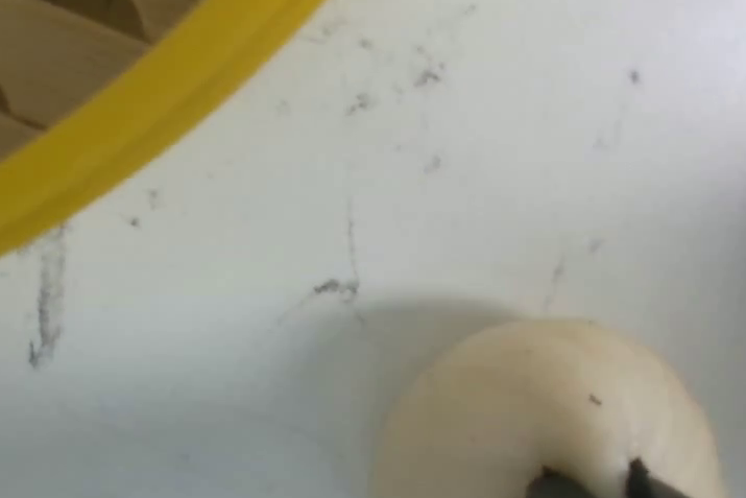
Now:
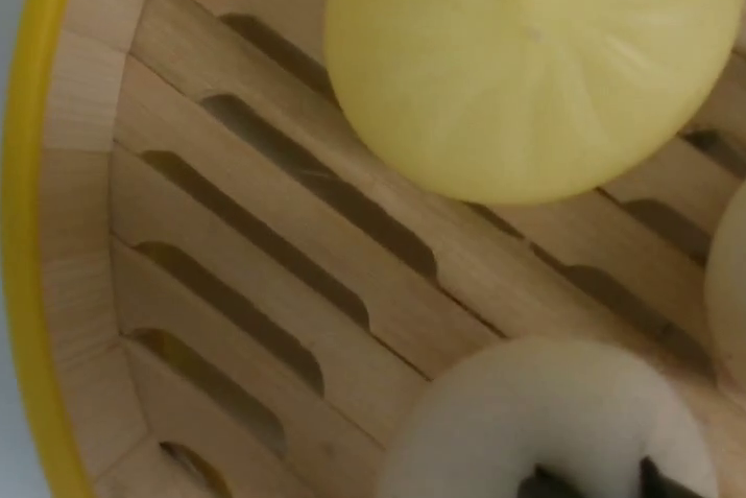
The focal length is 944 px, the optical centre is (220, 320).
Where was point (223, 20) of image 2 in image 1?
out of view
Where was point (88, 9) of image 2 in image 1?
out of view
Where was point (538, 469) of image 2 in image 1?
on the gripper
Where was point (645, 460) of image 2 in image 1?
on the gripper
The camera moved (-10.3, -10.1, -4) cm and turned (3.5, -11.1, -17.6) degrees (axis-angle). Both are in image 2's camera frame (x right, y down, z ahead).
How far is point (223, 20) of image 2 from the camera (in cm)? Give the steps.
Same point in image 1: out of view, so can't triangulate
Depth ≈ 16.7 cm
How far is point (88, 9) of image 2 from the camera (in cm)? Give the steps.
Same point in image 1: out of view, so can't triangulate
Depth ≈ 15.0 cm
